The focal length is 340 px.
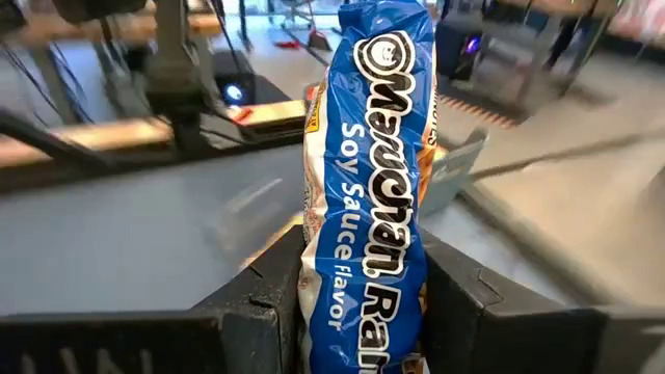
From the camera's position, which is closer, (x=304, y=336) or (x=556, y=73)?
(x=304, y=336)

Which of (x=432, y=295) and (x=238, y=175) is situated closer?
(x=432, y=295)

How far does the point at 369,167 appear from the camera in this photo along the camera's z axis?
0.075 metres

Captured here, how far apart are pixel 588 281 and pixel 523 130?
103.90 inches

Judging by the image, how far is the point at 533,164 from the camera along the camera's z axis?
2261 millimetres

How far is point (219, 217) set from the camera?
46.7cm

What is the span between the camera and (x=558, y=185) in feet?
6.818

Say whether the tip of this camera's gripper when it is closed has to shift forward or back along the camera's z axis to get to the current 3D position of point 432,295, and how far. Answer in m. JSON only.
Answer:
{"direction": "back", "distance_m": 0.029}

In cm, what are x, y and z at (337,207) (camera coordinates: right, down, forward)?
(0.1, 0.5, 7.4)

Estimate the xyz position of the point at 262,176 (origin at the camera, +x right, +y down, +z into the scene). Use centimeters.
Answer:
(-11.2, -1.6, 55.0)

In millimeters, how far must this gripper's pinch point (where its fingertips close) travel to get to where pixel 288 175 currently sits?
456

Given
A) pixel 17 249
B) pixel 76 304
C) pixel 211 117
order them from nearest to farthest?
1. pixel 76 304
2. pixel 17 249
3. pixel 211 117

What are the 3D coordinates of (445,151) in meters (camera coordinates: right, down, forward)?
(0.171, -0.053, 0.513)

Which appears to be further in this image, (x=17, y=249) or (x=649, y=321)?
(x=17, y=249)

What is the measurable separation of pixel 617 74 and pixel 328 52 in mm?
3311

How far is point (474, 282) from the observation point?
6.9 centimetres

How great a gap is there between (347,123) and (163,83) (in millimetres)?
486

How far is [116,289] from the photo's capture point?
36.8 cm

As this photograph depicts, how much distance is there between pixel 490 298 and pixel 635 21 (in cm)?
433.7

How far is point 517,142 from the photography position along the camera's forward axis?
2506 millimetres

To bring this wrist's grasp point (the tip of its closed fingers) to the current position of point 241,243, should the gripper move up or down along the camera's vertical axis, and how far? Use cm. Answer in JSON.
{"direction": "down", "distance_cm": 5.4}

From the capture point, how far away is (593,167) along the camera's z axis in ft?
7.474

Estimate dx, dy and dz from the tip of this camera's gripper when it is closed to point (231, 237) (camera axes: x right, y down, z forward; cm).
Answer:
(-14.0, 4.7, 32.9)

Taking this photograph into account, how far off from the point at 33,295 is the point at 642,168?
10.260 ft

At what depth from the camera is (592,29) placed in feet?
9.616

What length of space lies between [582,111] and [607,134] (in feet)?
1.436

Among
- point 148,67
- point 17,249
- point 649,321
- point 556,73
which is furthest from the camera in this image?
point 556,73
